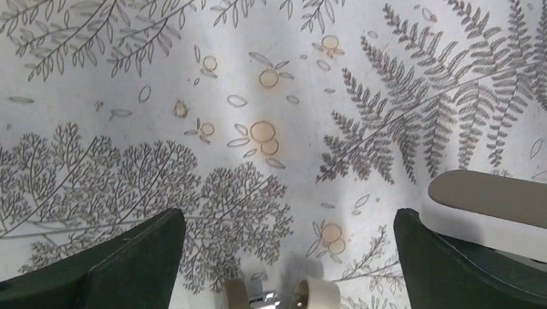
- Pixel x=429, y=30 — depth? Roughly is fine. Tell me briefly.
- Estimated at 0.19 metres.
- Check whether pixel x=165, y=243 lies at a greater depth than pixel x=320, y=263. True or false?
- False.
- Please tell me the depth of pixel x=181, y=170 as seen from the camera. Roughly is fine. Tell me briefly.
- About 0.17 metres.
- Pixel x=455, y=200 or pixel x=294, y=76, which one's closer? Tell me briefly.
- Looks like pixel x=455, y=200.
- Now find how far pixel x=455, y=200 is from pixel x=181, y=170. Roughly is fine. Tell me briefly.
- Roughly 0.11 metres.
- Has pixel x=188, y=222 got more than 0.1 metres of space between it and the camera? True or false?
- True.
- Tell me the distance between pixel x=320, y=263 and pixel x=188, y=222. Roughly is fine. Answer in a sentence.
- I get 0.07 metres.
